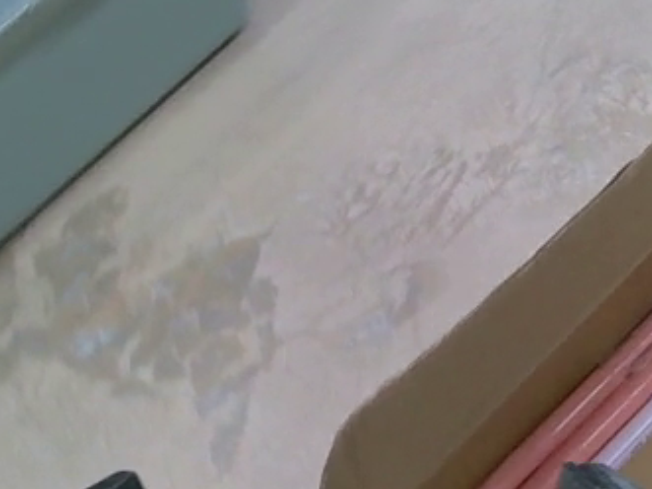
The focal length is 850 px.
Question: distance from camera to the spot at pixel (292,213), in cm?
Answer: 41.4 cm

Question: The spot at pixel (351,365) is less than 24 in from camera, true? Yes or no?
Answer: yes

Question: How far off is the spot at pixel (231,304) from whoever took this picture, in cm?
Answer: 39.3 cm

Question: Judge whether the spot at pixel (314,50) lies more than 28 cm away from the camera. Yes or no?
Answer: yes

